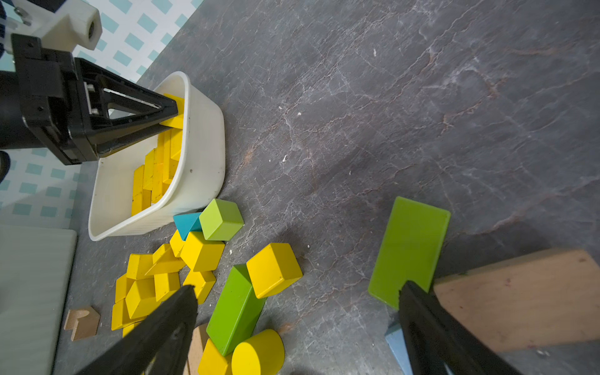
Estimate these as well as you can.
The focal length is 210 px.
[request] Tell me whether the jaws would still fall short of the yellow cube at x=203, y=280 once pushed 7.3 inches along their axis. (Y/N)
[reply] N
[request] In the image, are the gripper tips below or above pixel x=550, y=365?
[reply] above
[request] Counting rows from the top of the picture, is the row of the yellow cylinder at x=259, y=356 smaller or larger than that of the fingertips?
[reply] larger
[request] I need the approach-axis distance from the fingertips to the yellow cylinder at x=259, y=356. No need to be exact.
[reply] 2 centimetres
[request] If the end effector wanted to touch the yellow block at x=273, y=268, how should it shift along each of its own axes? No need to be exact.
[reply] left 2 centimetres / down 4 centimetres / forward 6 centimetres
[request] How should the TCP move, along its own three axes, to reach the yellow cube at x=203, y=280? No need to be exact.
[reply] left 10 centimetres / down 10 centimetres / forward 9 centimetres
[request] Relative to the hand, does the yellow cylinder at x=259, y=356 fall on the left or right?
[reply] left
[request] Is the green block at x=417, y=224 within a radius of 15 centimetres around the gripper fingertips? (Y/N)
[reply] Y
